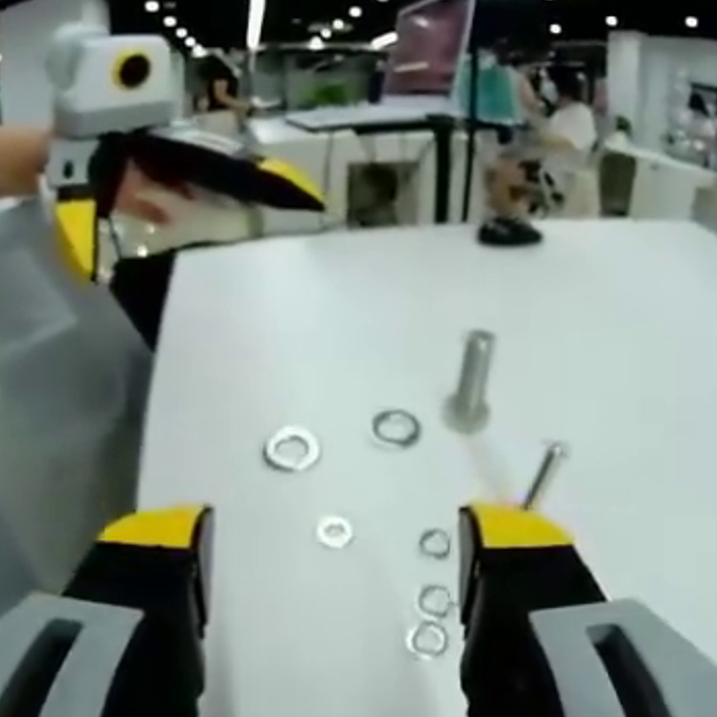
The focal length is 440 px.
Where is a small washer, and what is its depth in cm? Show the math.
Position in the image: (294, 434)
Endpoints: (263, 448), (319, 448)
Size in pixels = 319 − 263 = 56 px
Actual size ≈ 3.5 cm
Distance = focal length × actual size ÷ size in pixels = 440 × 3.5 ÷ 56 = 27.5 cm
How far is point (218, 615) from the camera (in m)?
0.16
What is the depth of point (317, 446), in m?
0.26
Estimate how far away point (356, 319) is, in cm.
40.2
